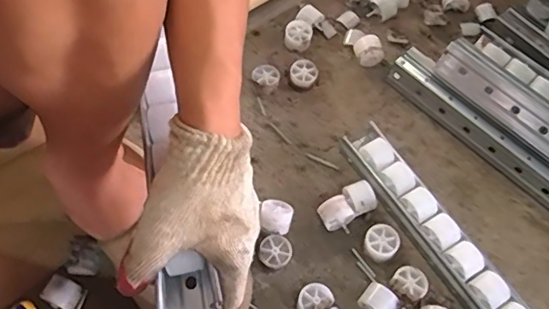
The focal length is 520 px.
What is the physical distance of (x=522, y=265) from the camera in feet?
1.834

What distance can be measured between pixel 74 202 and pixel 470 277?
388mm

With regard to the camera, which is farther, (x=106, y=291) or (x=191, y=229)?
(x=106, y=291)

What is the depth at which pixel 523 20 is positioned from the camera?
2.201 feet

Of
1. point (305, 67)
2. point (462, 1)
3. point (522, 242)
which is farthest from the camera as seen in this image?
point (462, 1)

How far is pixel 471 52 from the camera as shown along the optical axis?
60.7cm

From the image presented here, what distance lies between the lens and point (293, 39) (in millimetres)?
676

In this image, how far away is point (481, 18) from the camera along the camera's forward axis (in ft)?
2.412

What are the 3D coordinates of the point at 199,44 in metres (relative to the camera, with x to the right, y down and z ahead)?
(-0.049, -0.072, 0.336)

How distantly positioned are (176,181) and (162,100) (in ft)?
0.382

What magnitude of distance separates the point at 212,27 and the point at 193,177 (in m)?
0.096

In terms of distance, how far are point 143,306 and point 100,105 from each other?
227 millimetres

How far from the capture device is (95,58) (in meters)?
0.312

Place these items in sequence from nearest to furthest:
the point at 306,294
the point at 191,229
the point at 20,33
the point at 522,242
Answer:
the point at 20,33 < the point at 191,229 < the point at 306,294 < the point at 522,242

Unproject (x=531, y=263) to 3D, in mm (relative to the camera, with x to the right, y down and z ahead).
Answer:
(279, 118, 561)

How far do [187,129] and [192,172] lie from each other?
0.028m

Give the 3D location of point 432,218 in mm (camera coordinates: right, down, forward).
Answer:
(164, 66, 537)

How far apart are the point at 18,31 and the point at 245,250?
0.198 meters

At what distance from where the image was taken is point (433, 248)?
1.759 feet

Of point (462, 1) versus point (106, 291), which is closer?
point (106, 291)

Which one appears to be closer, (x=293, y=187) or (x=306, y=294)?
(x=306, y=294)

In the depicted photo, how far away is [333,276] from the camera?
0.548m

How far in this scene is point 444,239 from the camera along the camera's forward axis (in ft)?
1.733
